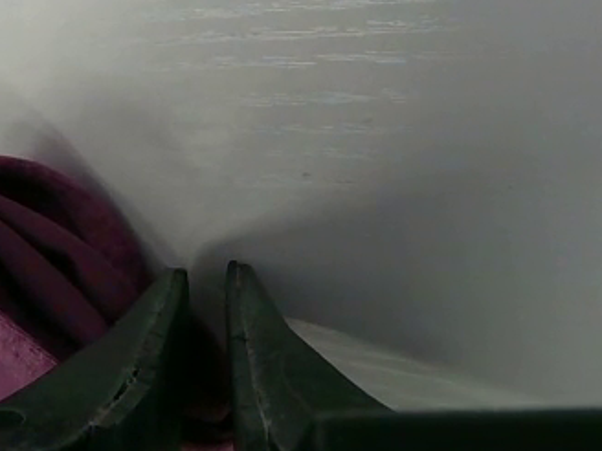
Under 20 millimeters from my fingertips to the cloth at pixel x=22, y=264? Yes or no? No.
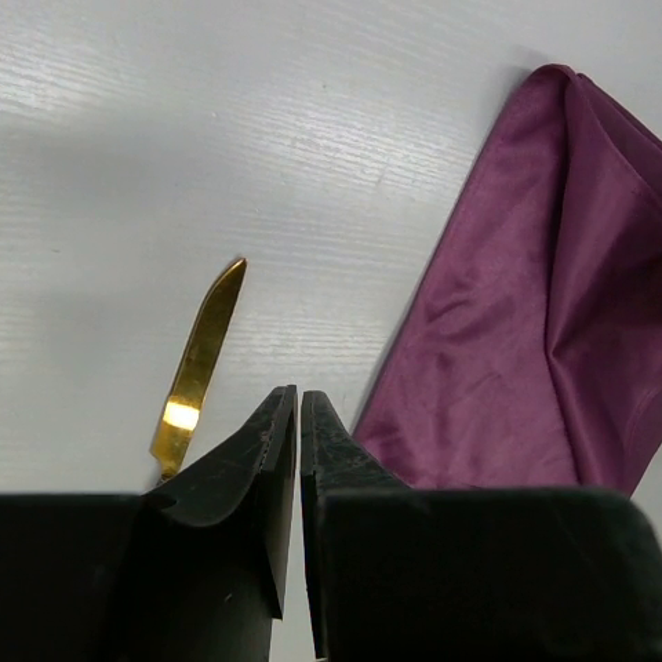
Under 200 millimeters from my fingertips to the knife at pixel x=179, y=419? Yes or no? Yes.
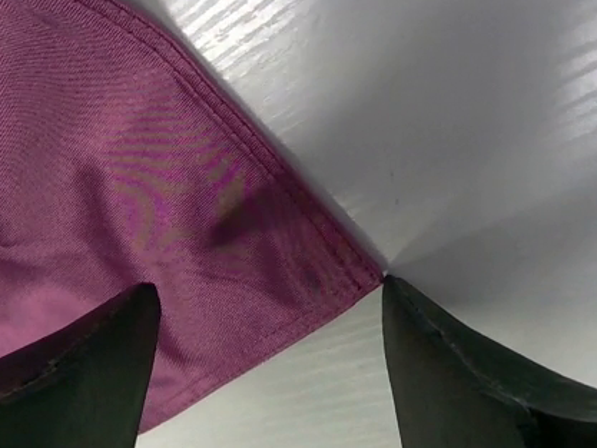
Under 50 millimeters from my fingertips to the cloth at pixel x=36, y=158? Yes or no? No.
